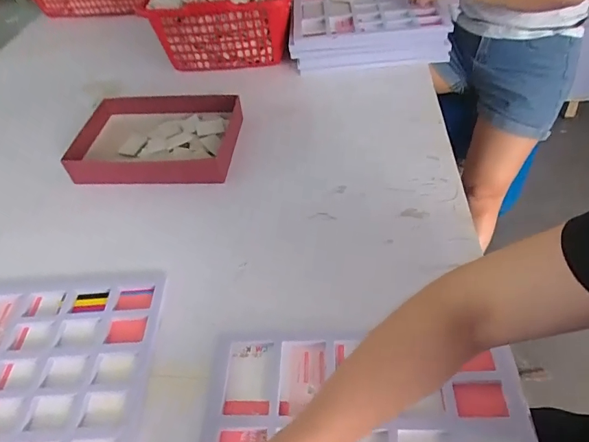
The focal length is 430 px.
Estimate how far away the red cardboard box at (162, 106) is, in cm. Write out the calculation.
Endpoints: (74, 139), (237, 139)
Real size: about 32.3 cm
Size in the image = 237 - 74 = 163 px
Depth = focal length * real size / size in the image = 430 * 32.3 / 163 = 85.2 cm
